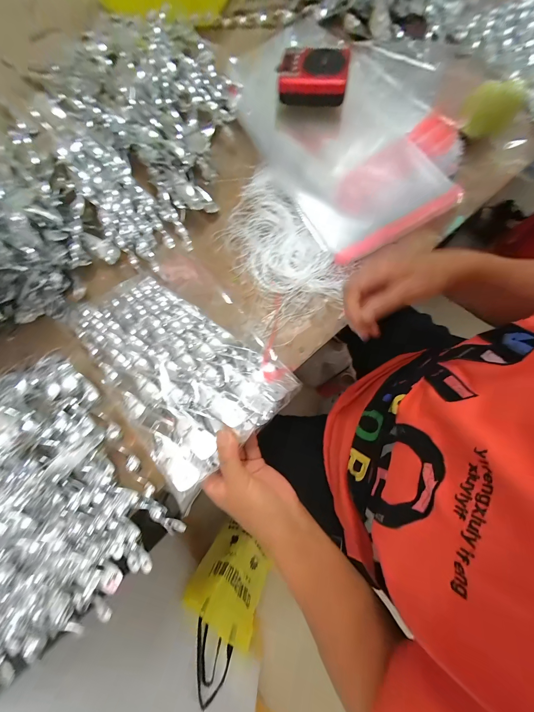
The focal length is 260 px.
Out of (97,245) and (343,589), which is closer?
(343,589)

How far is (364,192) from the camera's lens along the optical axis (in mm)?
435

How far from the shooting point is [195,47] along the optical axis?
0.50m

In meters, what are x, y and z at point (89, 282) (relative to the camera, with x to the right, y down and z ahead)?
(-0.294, -0.121, 0.424)

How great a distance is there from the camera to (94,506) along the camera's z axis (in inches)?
12.68

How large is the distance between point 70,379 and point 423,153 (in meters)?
0.66

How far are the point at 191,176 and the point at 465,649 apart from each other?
0.60 m

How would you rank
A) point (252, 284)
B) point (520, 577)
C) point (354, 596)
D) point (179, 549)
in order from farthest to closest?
1. point (179, 549)
2. point (252, 284)
3. point (354, 596)
4. point (520, 577)

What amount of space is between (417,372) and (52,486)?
0.48m

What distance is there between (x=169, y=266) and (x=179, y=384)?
213 mm

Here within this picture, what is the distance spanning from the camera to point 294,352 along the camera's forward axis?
37.1cm

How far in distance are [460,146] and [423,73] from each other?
0.404 ft

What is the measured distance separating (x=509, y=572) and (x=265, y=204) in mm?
502

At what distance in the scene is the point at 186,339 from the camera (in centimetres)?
33.6

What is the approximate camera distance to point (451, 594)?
0.17m

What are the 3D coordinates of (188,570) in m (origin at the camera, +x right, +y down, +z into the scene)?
(-0.231, 0.631, 0.755)

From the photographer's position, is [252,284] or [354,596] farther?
[252,284]

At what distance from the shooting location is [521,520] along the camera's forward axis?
157 millimetres

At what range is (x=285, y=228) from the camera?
0.42m

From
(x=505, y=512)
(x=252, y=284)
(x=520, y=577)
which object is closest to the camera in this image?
(x=520, y=577)

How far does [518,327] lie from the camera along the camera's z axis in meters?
0.24

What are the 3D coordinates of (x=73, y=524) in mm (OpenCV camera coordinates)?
(-233, 203, 309)

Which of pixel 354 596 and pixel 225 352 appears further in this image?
pixel 225 352
